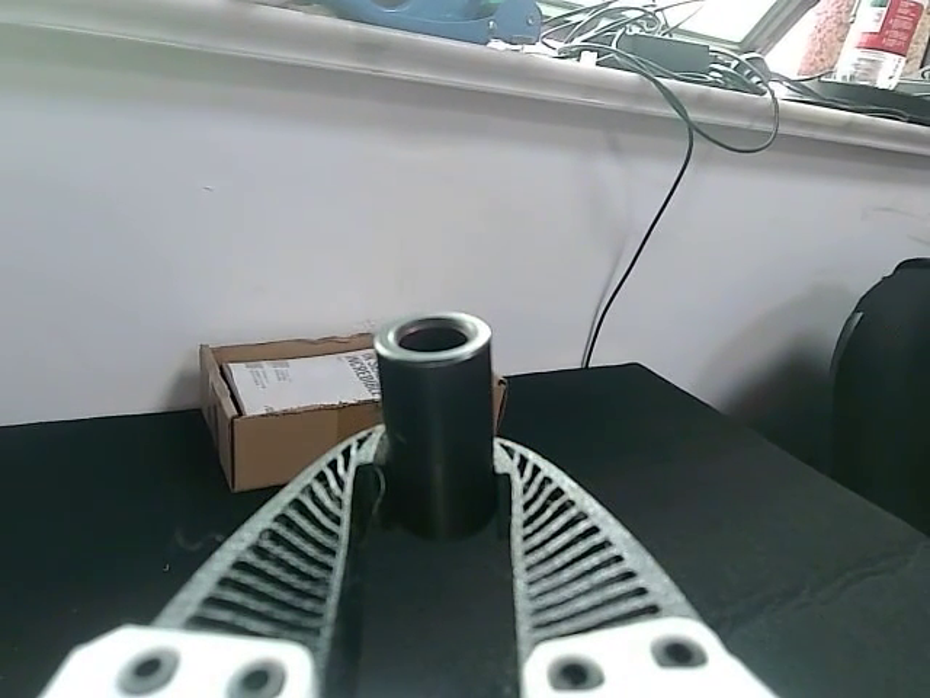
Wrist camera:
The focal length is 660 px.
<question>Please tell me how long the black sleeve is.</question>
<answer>Looks like 42 mm.</answer>
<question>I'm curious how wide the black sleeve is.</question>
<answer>Approximately 20 mm.</answer>
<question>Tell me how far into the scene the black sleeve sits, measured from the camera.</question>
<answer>113 mm.</answer>
